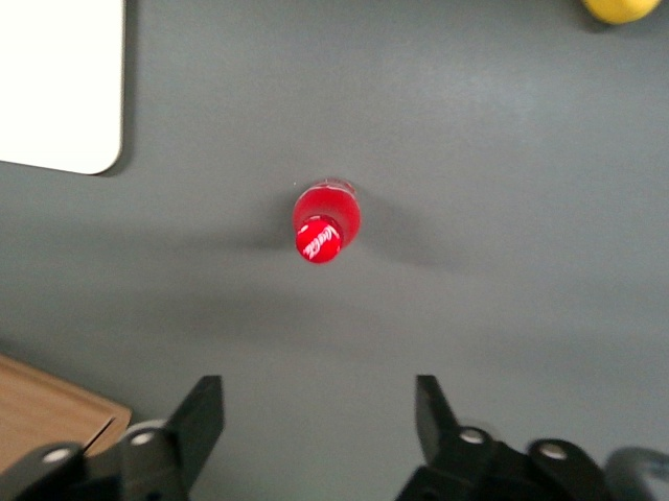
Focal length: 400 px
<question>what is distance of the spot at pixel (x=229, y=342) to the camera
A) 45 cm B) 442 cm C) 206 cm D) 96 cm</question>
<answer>A</answer>
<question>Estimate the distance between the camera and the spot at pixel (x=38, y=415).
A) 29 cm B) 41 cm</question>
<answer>B</answer>
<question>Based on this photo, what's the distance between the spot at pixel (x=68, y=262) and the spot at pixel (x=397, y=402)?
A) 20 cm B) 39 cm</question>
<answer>B</answer>
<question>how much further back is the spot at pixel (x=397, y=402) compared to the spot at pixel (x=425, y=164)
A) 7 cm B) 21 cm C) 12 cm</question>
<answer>A</answer>
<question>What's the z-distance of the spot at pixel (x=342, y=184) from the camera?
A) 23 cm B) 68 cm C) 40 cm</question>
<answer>C</answer>
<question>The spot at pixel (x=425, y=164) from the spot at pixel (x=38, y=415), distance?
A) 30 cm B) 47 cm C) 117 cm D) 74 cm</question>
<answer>B</answer>
